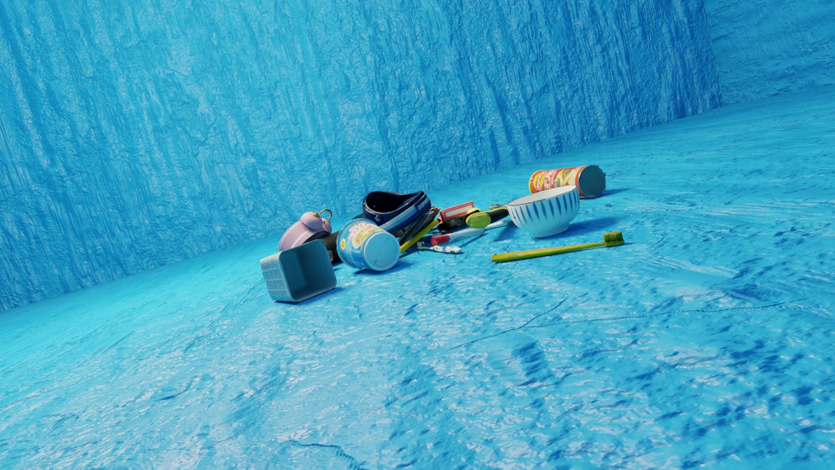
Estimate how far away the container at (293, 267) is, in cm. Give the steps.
Edges: (266, 283), (331, 262)
Actual span parallel to the image plane ≈ 12.0 cm
Apparent span = √((331 - 266)² + (283 - 262)²) = 68 px
Focal length ≈ 600 px
Depth = focal length · actual span / apparent span = 600 · 12.0 / 68 = 105.9 cm
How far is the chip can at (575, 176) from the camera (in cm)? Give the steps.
Edges: (528, 182), (605, 182)
Actual span parallel to the image plane ≈ 17.2 cm
Apparent span = 605 - 528 = 77 px
Depth = focal length · actual span / apparent span = 600 · 17.2 / 77 = 134.0 cm
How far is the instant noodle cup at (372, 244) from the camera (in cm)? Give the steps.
Edges: (336, 245), (399, 245)
Actual span parallel to the image plane ≈ 11.7 cm
Apparent span = 399 - 336 = 63 px
Depth = focal length · actual span / apparent span = 600 · 11.7 / 63 = 111.4 cm
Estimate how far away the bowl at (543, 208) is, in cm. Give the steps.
Edges: (509, 215), (579, 196)
Actual span parallel to the image plane ≈ 11.9 cm
Apparent span = √((579 - 509)² + (215 - 196)²) = 73 px
Depth = focal length · actual span / apparent span = 600 · 11.9 / 73 = 97.8 cm
